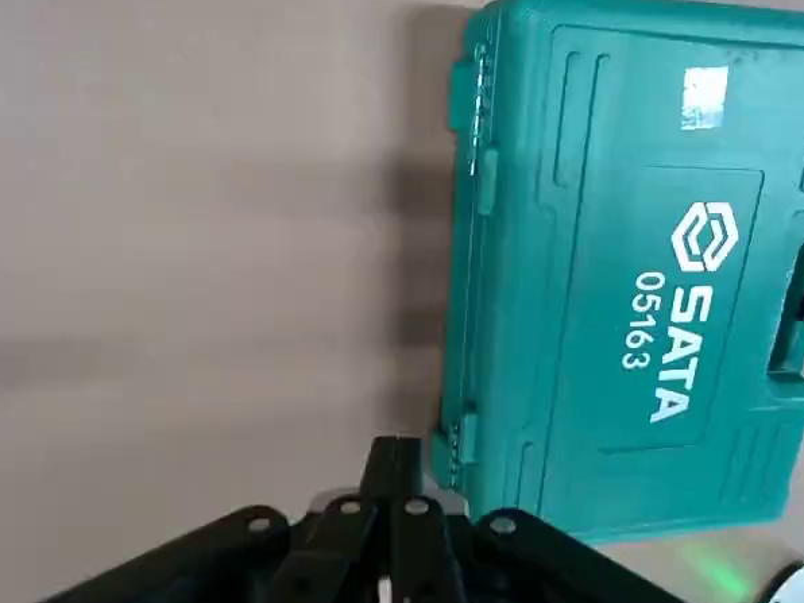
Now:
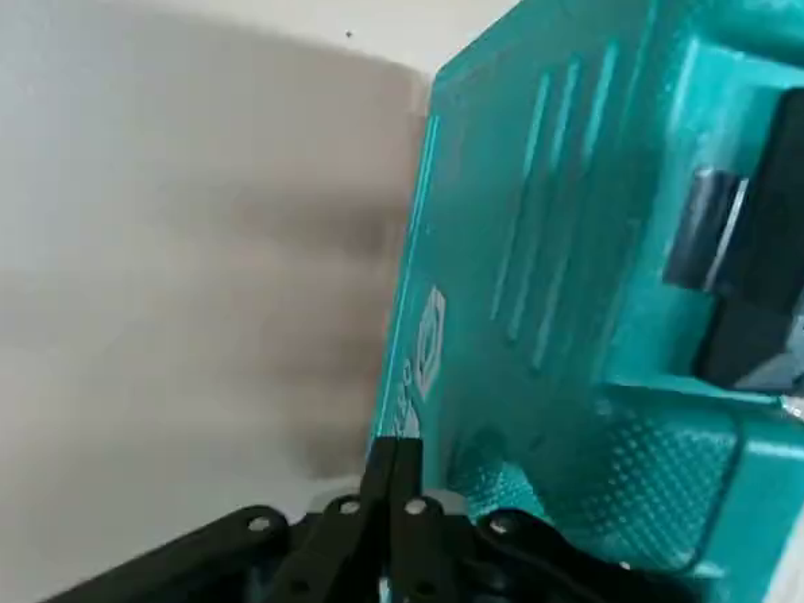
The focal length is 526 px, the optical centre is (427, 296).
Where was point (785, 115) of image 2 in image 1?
out of view
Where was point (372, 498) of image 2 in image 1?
on the gripper
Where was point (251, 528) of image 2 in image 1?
on the gripper
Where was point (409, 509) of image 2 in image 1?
on the gripper
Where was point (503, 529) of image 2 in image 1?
on the gripper
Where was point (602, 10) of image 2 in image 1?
out of view
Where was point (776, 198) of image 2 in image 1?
out of view
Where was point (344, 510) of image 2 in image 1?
on the gripper
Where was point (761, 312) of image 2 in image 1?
out of view
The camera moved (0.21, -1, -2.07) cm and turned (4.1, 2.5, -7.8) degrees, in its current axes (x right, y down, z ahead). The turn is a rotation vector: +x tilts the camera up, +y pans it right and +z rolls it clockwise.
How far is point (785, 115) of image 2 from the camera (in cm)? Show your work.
Match in image 1: out of view, so can't triangulate
Depth by eye ≈ 9.8 cm
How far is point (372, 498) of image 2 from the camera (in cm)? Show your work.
Match in image 1: it moves with the camera, so can't triangulate
Depth by eye ≈ 11.7 cm
